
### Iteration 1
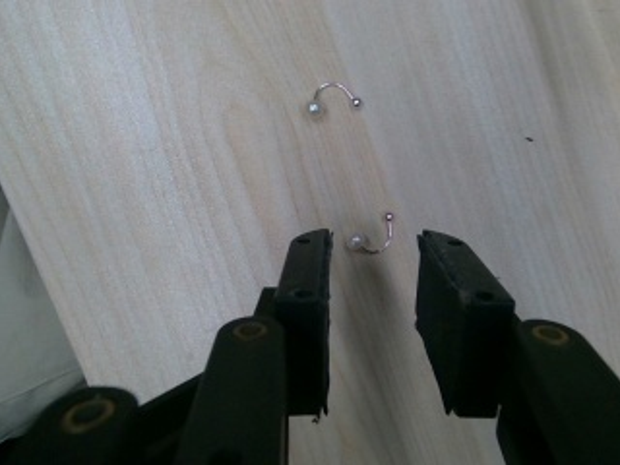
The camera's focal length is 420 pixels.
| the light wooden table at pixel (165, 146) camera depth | 12.5 centimetres |
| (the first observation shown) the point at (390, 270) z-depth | 12.7 centimetres |

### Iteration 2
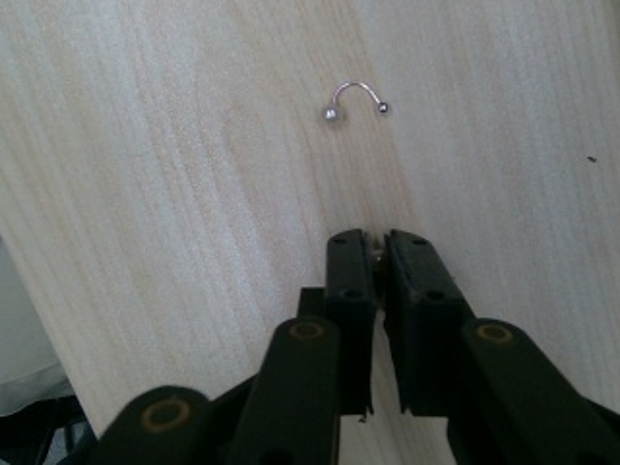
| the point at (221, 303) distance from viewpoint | 11.4 centimetres |
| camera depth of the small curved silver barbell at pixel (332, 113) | 10.2 centimetres |
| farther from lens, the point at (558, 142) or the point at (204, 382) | the point at (204, 382) |
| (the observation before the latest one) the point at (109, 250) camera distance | 12.8 centimetres |
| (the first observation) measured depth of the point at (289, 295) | 7.3 centimetres |
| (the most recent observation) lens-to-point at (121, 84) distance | 10.5 centimetres |
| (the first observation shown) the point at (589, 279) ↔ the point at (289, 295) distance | 10.5 centimetres |
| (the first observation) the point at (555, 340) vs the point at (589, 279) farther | the point at (589, 279) |
